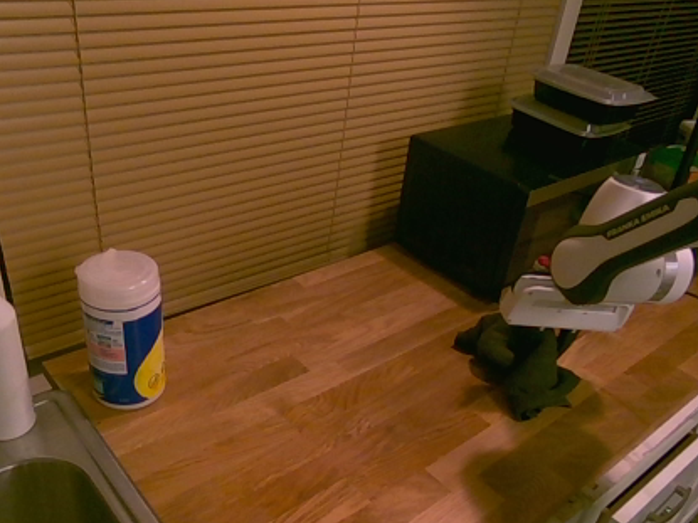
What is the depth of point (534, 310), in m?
0.986
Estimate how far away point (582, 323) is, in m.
1.014
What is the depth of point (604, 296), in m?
0.804
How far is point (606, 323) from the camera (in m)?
1.018
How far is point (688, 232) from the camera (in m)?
0.679
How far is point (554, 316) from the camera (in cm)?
99.9
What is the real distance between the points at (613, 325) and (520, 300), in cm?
17.0
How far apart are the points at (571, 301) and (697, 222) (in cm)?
18.8
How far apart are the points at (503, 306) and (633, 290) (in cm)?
22.1
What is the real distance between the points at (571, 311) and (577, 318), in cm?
2.0
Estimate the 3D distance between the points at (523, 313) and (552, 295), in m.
0.048
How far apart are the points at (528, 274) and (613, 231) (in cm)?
20.4
